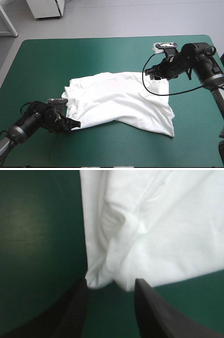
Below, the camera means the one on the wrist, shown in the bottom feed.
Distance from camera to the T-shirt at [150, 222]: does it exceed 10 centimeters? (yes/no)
yes

